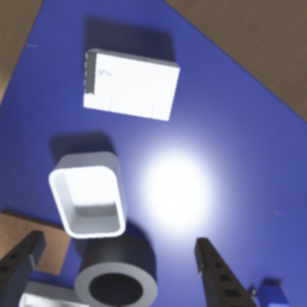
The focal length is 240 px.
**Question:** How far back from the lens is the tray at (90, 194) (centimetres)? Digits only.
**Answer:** 30

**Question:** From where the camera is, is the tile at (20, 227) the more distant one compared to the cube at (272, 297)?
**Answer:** No.

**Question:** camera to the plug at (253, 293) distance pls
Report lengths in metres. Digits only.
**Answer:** 0.39

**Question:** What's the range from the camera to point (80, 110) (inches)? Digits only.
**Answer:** 10

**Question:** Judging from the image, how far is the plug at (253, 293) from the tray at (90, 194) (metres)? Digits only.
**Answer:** 0.31

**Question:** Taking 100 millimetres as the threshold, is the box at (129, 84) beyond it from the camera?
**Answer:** Yes.

